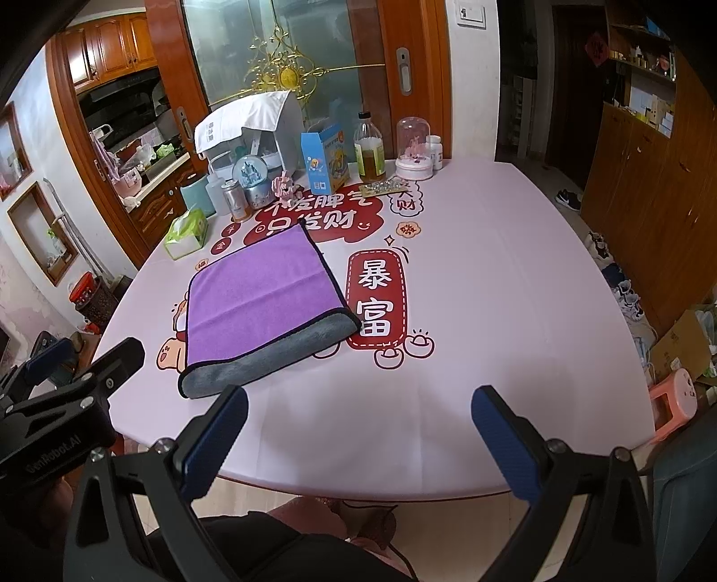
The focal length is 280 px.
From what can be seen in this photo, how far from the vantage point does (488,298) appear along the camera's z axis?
0.409 meters

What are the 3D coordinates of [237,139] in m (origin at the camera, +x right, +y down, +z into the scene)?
(-0.350, -0.483, 0.619)

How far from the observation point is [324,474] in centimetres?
27.9

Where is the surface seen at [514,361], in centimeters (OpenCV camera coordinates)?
(21.7, 7.5, 33.5)

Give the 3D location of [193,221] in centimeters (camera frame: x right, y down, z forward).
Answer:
(-43.5, -22.8, 59.9)

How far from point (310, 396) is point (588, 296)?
20.13 inches

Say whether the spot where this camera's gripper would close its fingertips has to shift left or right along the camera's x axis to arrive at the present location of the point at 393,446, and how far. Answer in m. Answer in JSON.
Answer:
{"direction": "right", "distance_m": 0.039}

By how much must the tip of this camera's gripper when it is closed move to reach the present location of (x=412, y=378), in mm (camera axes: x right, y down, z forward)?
(67, 56, 215)

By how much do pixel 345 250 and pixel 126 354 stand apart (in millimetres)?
450

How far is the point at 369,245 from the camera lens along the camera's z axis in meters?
0.525

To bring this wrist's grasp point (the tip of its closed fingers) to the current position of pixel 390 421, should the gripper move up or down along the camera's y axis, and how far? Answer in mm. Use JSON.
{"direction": "down", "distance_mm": 101}

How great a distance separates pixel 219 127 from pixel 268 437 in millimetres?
790

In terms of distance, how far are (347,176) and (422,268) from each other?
42.9 centimetres

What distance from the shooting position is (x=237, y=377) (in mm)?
358

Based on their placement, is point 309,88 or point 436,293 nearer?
point 436,293

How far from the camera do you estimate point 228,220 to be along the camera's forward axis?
68.5 cm

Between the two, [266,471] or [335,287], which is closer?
[266,471]

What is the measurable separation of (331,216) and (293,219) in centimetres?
9.4

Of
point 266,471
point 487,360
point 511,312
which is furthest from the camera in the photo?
point 511,312

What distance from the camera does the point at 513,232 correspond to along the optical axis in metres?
0.507

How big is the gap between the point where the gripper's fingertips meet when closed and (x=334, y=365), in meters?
0.247

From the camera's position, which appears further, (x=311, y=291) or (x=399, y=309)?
(x=311, y=291)

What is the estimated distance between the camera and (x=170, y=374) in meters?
0.387

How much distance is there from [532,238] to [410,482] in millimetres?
518

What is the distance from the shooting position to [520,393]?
1.002 feet

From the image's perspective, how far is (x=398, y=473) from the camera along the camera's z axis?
0.888ft

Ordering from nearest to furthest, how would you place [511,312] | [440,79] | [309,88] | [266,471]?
[266,471] → [511,312] → [440,79] → [309,88]
